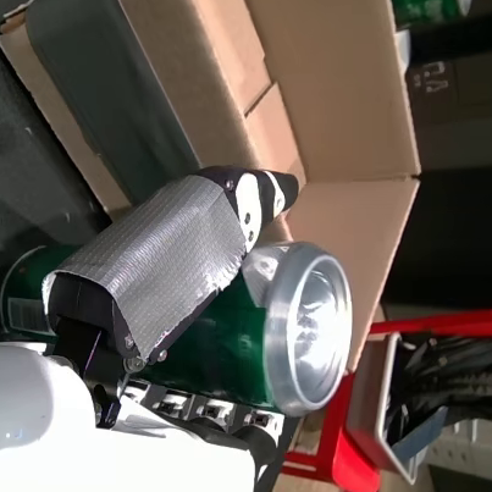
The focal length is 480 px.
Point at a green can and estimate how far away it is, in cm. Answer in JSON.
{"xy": [418, 6], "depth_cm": 30.1}
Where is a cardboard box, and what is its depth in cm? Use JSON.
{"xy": [280, 79], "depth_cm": 36.4}
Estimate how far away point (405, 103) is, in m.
0.330
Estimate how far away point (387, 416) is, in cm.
122.5
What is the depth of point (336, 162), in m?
0.390
